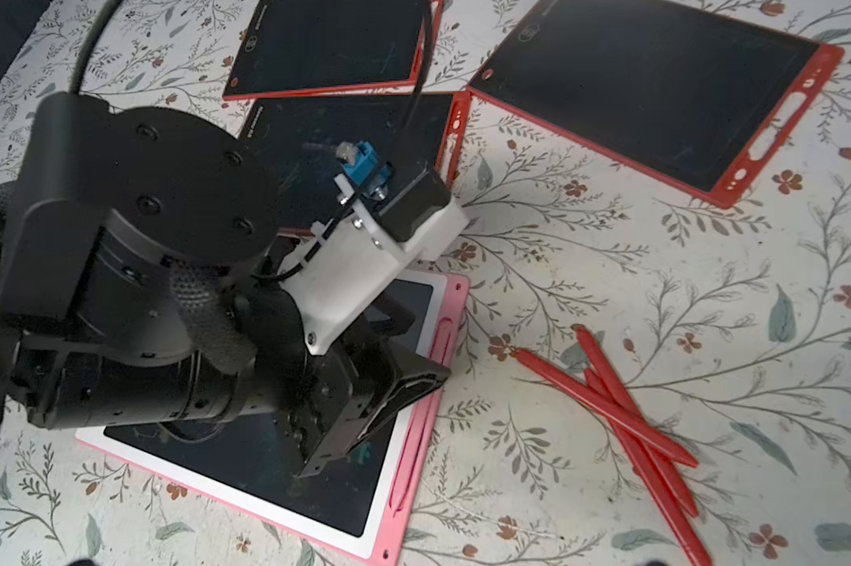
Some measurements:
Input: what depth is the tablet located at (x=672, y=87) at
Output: about 15.5 inches
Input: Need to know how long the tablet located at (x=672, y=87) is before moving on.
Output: about 8.7 inches
